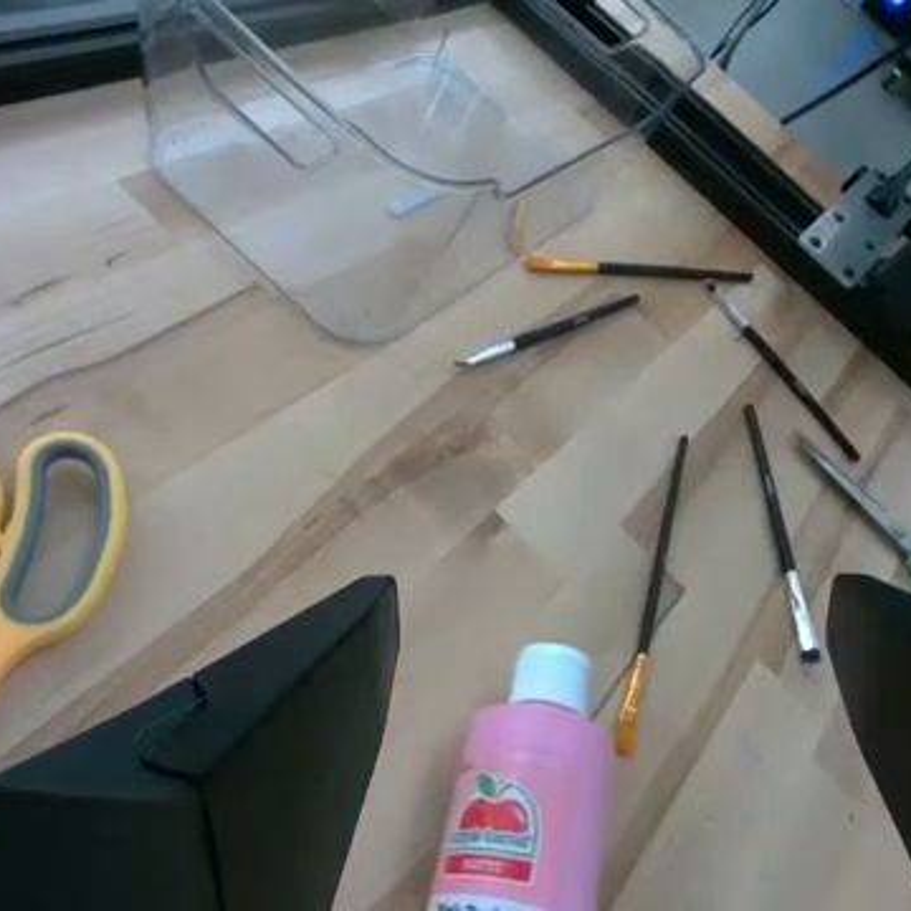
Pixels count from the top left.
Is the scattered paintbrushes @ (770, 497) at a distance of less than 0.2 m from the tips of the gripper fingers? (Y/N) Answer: N.
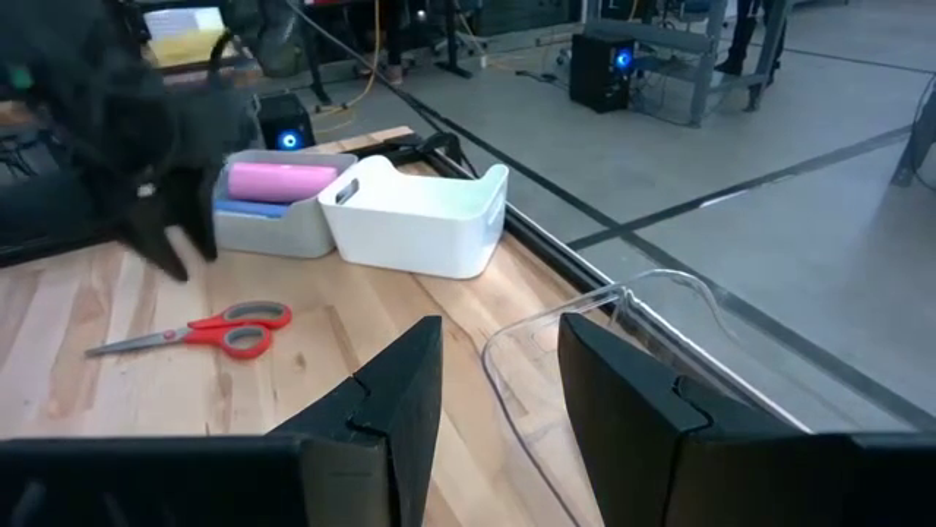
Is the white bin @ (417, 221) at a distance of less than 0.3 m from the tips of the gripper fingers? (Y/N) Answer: N.
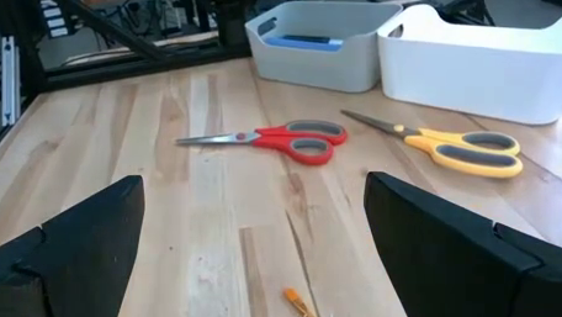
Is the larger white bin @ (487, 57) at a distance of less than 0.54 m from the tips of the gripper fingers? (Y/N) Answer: Y.
